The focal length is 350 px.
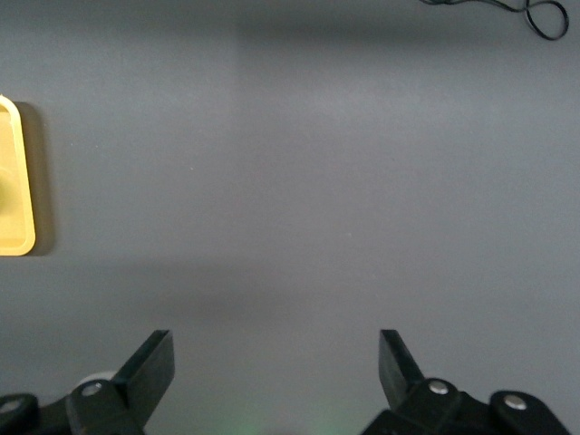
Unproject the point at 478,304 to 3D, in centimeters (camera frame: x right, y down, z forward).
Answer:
(33.7, 15.6, 62.9)

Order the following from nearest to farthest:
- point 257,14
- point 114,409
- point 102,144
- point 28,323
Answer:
point 114,409, point 257,14, point 102,144, point 28,323

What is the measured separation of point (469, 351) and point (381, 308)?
0.187m

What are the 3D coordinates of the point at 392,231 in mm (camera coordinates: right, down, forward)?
(174, 22, 608)

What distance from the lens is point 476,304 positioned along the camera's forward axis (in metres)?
0.630

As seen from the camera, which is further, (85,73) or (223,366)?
(223,366)

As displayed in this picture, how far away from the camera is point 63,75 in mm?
572

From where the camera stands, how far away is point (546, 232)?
1.981 ft

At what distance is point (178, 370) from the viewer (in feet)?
2.174

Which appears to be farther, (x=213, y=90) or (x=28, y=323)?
(x=28, y=323)

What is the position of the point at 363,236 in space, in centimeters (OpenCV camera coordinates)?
(12.4, 3.0, 61.1)

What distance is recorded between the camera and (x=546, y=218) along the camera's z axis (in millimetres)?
599

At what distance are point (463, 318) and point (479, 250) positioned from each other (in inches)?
5.09

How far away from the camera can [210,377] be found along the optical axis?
0.664 metres

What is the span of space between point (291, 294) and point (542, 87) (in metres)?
0.540

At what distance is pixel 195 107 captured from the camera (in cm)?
57.7

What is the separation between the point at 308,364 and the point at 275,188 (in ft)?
1.105

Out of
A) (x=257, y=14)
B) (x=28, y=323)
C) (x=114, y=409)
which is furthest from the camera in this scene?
(x=28, y=323)

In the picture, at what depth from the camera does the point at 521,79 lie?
22.07 inches

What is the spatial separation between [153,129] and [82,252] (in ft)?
0.847

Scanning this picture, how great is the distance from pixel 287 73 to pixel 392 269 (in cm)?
37.8

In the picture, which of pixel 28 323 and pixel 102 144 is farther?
pixel 28 323

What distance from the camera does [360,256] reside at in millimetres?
617
